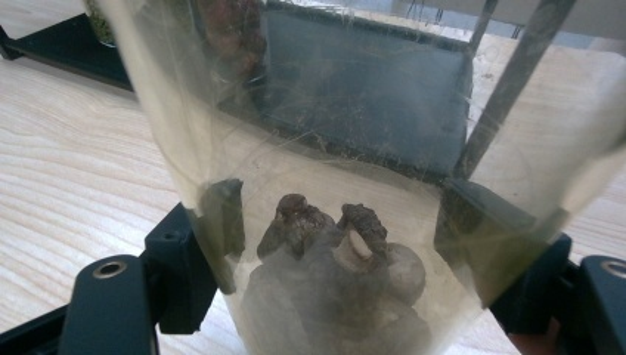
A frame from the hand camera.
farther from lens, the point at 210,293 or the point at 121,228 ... point at 121,228
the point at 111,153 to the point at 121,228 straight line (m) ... 0.065
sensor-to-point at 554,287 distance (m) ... 0.070
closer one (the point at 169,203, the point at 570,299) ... point at 570,299
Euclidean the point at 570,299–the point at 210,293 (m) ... 0.080
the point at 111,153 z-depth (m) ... 0.210
